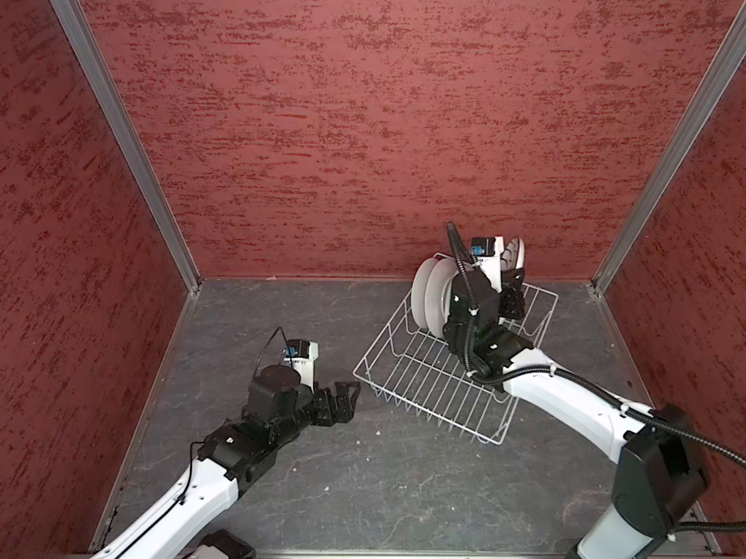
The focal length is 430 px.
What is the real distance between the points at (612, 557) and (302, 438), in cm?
60.4
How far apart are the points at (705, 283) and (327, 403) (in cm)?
82.2
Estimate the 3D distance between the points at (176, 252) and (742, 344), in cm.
132.9
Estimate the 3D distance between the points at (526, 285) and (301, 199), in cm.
61.0
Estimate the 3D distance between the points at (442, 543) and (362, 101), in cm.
88.9
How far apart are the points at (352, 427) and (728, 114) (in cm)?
99.9
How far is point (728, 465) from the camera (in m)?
0.819
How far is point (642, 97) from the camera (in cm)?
89.0
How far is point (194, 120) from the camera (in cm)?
92.6
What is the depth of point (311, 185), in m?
1.032
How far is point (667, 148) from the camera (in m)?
0.969
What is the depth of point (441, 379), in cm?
100.5
